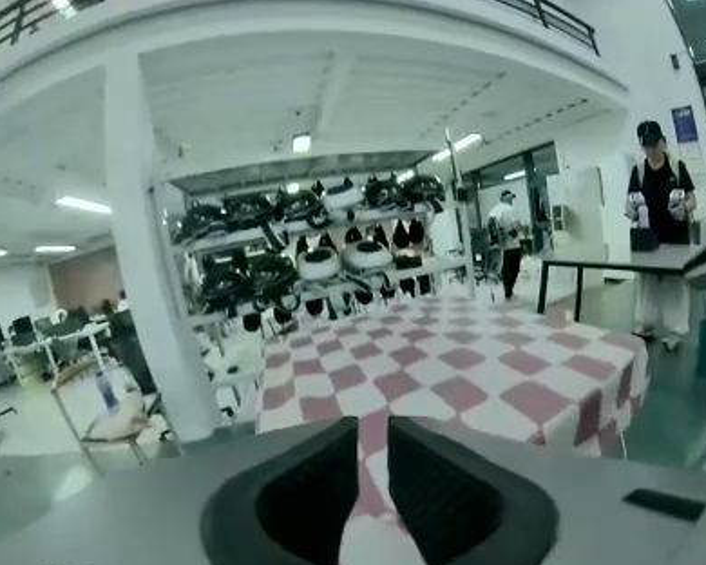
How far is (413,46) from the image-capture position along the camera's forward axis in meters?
1.604

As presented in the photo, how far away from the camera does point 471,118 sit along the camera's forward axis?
3.594m

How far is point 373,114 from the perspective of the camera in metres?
3.273

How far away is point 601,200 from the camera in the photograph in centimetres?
294.0

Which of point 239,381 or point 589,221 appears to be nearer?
point 239,381

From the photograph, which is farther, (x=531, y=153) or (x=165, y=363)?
(x=531, y=153)

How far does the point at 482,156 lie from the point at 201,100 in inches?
212.75

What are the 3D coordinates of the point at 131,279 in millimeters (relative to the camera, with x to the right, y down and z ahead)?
(-1183, -15, 1257)

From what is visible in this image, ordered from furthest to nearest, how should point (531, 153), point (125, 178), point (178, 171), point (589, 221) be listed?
point (531, 153), point (589, 221), point (178, 171), point (125, 178)

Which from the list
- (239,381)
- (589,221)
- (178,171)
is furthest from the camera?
(589,221)

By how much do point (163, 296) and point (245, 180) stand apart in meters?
0.984

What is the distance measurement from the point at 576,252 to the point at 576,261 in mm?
321

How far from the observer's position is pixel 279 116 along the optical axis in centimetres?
287.6

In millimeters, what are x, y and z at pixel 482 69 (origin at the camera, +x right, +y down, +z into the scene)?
(1349, -2292, 2307)

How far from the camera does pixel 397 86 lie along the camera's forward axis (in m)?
2.598

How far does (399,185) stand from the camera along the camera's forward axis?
6.044 ft

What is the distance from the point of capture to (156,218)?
1339mm

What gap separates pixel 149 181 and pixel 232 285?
762mm

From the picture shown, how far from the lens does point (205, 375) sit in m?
1.562

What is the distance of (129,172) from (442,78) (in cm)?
299.8

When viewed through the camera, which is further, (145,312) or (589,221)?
(589,221)

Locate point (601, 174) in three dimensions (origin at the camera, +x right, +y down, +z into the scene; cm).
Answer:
(352.8, -156.2, 288.8)

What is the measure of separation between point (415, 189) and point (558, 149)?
12.524 feet
